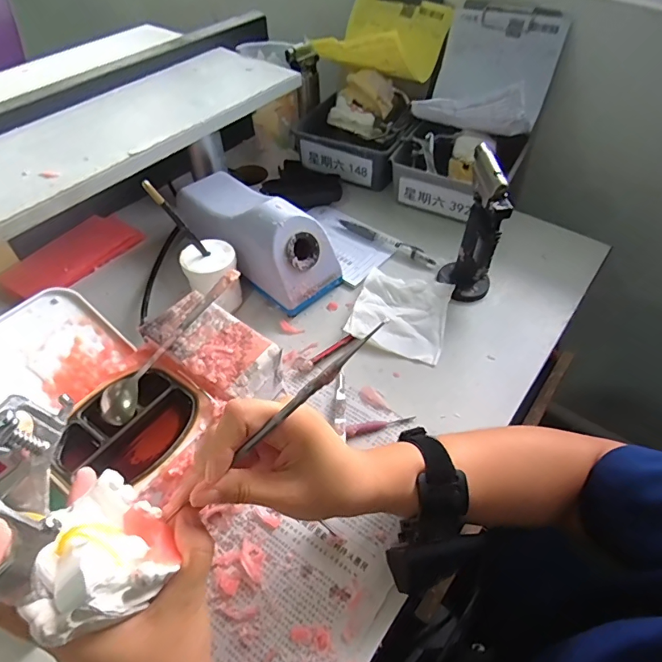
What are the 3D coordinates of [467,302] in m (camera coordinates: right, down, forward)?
(0.162, -0.032, 0.528)

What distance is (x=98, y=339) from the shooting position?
43.5 centimetres

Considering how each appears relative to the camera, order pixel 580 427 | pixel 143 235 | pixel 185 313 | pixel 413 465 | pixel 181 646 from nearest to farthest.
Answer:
pixel 181 646
pixel 413 465
pixel 185 313
pixel 143 235
pixel 580 427

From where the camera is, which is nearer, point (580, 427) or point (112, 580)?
point (112, 580)

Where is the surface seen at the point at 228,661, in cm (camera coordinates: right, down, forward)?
(-6.9, 22.5, 29.9)

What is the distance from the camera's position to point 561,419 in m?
0.999

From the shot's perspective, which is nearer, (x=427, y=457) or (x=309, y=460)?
(x=309, y=460)

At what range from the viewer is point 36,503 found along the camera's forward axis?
236 millimetres

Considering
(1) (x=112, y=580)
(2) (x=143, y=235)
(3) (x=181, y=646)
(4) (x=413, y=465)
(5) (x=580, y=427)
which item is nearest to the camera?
(1) (x=112, y=580)

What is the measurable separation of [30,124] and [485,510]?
621mm

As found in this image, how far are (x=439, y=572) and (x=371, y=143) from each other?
60.0 centimetres

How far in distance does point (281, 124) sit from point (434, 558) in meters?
0.641

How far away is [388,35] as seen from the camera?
60.0 centimetres

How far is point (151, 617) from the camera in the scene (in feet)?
0.758

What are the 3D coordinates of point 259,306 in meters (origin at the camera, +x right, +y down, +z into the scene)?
(-0.083, -0.028, 0.521)

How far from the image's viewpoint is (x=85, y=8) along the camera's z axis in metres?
1.128

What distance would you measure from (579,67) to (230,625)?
2.786 ft

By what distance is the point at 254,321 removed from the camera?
50.6 cm

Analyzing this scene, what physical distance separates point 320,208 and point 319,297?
18.2 centimetres

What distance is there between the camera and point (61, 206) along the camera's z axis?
439 mm

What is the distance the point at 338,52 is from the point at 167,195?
0.321 metres

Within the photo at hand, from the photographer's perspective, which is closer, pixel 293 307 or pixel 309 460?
pixel 309 460

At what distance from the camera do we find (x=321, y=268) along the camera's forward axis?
0.513 m
